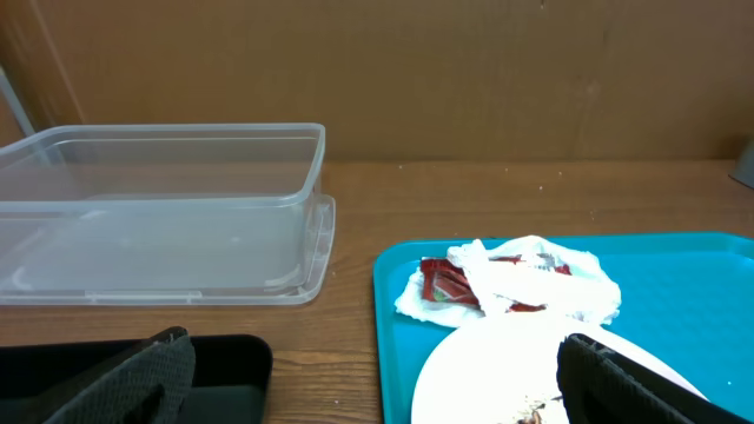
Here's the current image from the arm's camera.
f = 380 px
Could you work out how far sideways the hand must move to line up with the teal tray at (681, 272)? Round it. Compared with the fingertips, the teal tray sits off to the side by 0.30m to the right.
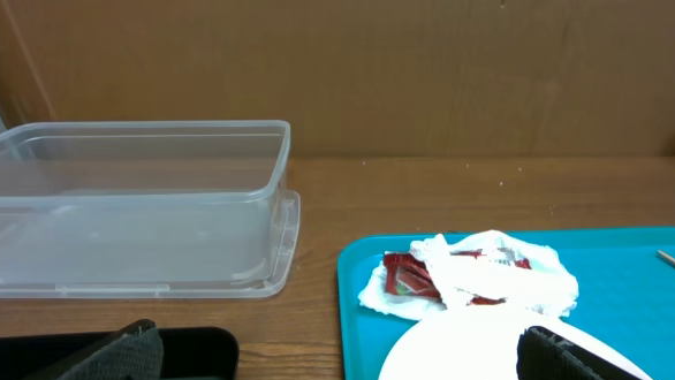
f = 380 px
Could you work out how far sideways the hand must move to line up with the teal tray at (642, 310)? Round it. Compared with the fingertips, the teal tray sits off to the side by 0.26m to the right.
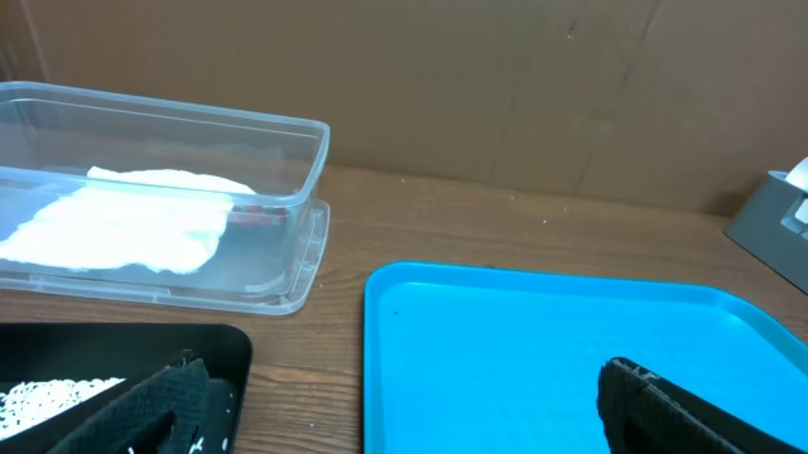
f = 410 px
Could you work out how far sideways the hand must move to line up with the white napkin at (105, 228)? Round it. Compared with the fingertips, the white napkin at (105, 228) sits off to the side by 0.22m to the left.
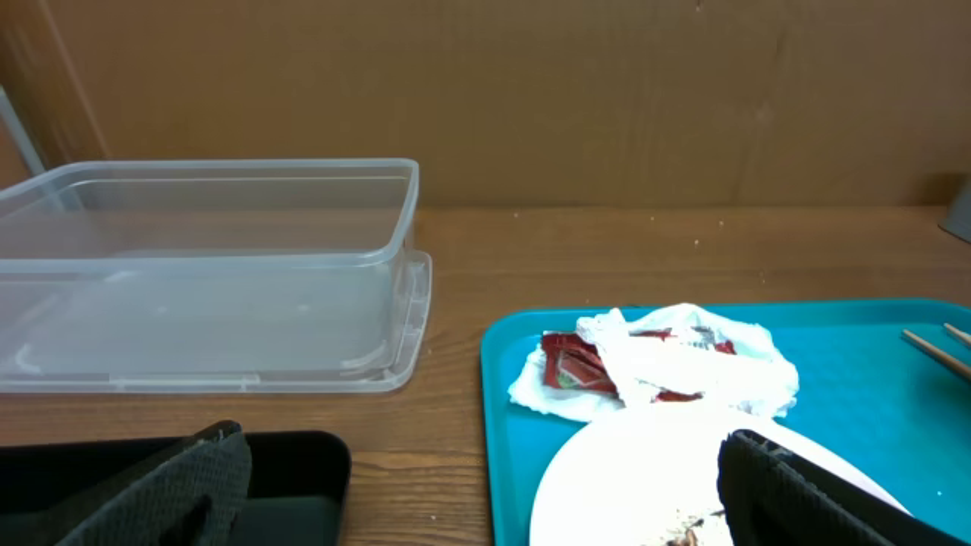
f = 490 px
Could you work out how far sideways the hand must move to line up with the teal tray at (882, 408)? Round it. Compared with the fingertips, the teal tray sits off to the side by 0.26m to the right.
